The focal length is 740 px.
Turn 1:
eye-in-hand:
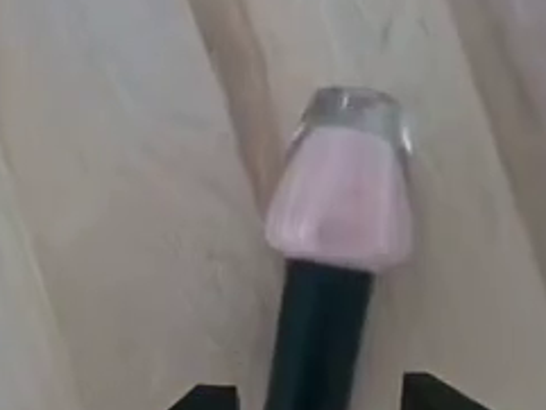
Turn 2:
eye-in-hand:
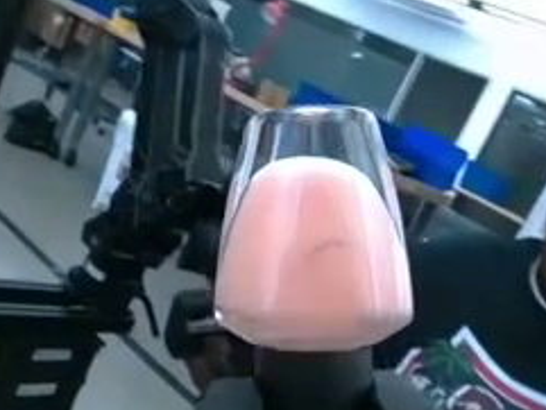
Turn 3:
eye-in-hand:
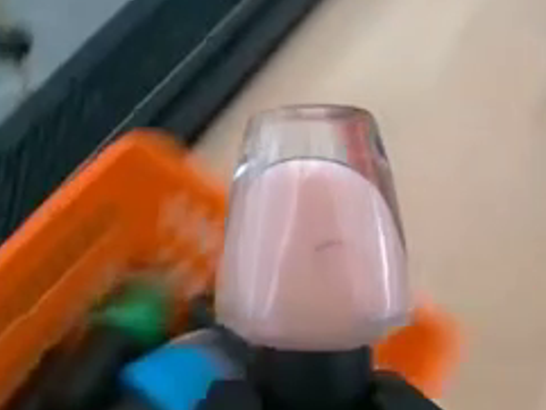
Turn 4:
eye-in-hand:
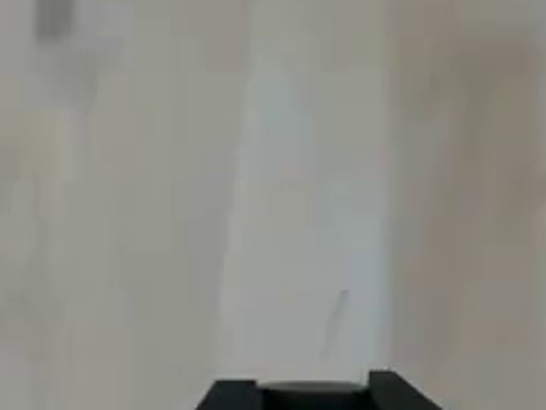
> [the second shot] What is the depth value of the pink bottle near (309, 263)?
94 mm.
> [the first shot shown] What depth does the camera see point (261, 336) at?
148 mm.
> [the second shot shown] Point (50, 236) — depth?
3669 mm.
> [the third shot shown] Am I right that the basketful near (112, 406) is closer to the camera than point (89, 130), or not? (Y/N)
Y.
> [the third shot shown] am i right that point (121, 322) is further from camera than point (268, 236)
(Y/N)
Y.
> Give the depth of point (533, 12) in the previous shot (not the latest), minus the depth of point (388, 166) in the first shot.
223 mm.
